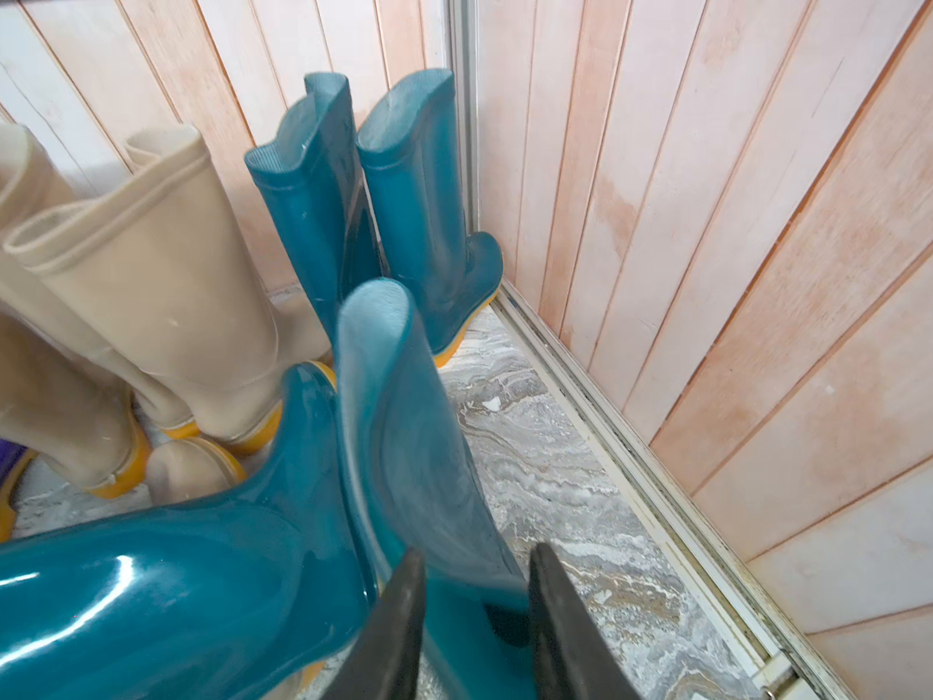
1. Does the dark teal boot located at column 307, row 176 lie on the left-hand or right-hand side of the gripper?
Left
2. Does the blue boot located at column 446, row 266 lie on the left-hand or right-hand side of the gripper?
Left
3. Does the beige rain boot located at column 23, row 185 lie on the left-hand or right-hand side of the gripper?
Left
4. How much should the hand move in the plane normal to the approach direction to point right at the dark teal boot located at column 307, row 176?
127 mm left, 64 mm up
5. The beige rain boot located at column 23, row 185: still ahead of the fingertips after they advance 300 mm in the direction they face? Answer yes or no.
No
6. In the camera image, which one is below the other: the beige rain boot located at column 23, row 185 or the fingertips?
The fingertips
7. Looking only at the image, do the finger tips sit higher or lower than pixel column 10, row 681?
Higher
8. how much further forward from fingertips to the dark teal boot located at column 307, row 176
237 mm
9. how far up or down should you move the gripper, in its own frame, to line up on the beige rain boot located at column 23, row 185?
60 mm up
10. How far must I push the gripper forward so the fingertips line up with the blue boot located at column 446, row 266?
342 mm
